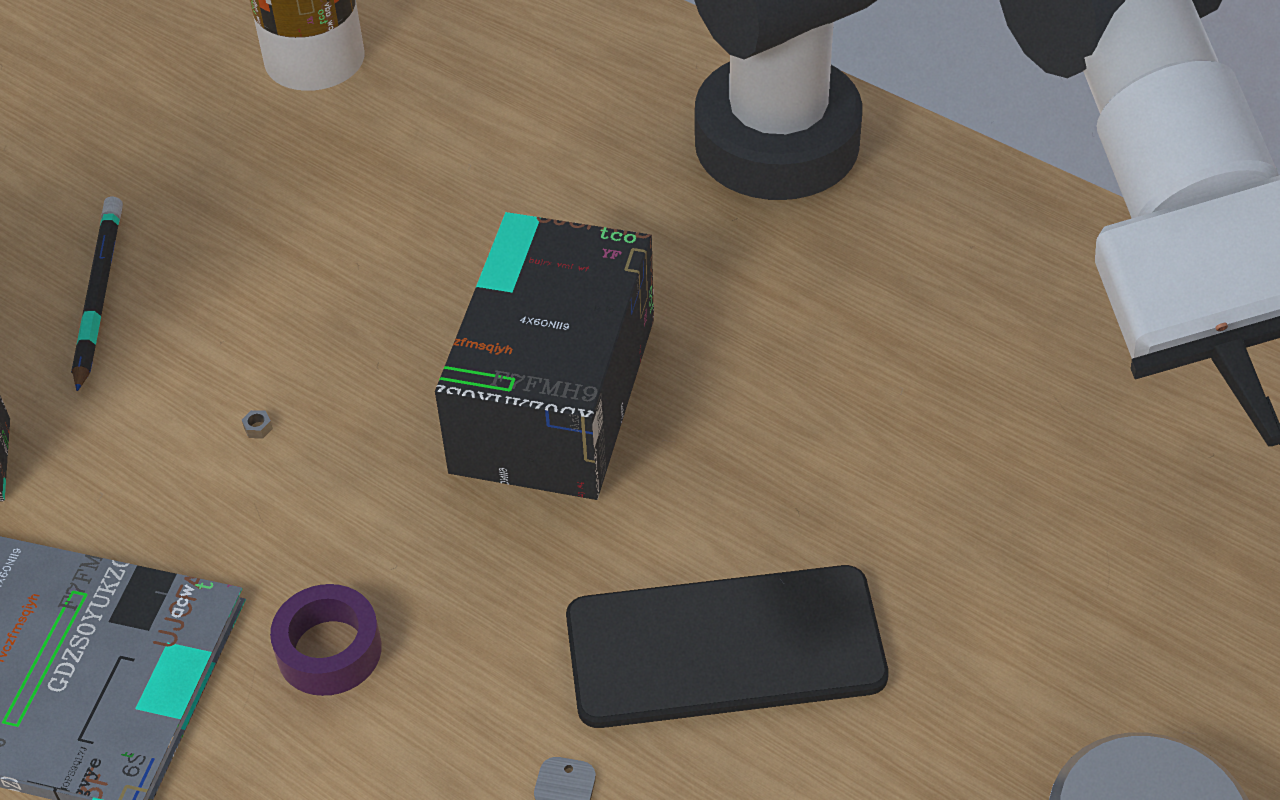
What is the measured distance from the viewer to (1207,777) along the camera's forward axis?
0.822 meters

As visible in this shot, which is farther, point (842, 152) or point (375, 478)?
point (842, 152)

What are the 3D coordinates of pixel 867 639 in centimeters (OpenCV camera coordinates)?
(10.4, 10.9, 90.0)

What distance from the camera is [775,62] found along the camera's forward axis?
1039 mm

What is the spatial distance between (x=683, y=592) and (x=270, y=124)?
1.342 feet

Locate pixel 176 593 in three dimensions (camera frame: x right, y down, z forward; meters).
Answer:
(-0.217, 0.090, 0.923)

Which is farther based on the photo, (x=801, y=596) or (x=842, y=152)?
(x=842, y=152)

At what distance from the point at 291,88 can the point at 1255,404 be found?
0.610 meters

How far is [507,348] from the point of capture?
3.091 ft

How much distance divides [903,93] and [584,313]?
57.32 inches

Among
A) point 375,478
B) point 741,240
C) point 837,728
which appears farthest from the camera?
point 741,240

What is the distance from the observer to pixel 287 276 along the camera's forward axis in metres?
1.066

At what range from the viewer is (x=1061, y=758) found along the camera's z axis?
868 millimetres

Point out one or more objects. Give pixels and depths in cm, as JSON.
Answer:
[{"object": "pencil", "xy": [96, 290], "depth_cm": 104.9}, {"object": "nut", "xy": [256, 418], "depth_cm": 99.9}]

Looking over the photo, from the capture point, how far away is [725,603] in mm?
915

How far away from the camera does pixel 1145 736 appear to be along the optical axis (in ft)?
2.738

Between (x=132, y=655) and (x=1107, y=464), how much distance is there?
47.4 centimetres

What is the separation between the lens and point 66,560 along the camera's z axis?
3.074 feet
